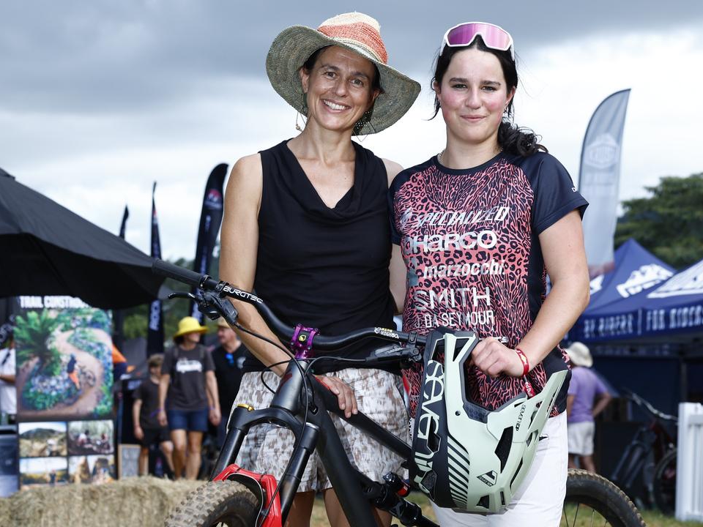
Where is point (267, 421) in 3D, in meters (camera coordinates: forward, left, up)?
(2.47, 0.20, -0.38)

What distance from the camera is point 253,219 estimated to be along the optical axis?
2967mm

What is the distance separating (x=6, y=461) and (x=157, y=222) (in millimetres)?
8236

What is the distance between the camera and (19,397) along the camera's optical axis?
9477mm

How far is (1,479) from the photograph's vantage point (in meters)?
9.07

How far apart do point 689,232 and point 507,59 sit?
39596mm

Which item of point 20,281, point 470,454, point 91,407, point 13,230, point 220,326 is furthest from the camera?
point 220,326

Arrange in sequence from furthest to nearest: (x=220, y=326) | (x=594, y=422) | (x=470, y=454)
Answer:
(x=594, y=422), (x=220, y=326), (x=470, y=454)

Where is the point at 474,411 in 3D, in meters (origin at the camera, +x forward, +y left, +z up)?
(2.39, -0.29, -0.35)

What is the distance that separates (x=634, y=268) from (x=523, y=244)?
1352 centimetres

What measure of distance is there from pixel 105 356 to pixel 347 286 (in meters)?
7.38

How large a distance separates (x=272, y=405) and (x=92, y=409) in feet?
25.3

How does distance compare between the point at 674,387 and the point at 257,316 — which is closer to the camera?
the point at 257,316

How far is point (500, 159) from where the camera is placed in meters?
2.77

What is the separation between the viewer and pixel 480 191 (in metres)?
2.71

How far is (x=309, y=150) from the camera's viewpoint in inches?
123

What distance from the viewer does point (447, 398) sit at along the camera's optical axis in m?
2.38

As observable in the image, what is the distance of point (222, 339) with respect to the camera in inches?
459

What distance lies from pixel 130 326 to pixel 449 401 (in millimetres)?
52880

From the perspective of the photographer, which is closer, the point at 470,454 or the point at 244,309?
the point at 470,454

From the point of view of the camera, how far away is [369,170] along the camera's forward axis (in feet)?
10.2

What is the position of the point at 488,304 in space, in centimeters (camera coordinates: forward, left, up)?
(264, -36, -11)

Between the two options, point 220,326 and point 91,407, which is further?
point 220,326
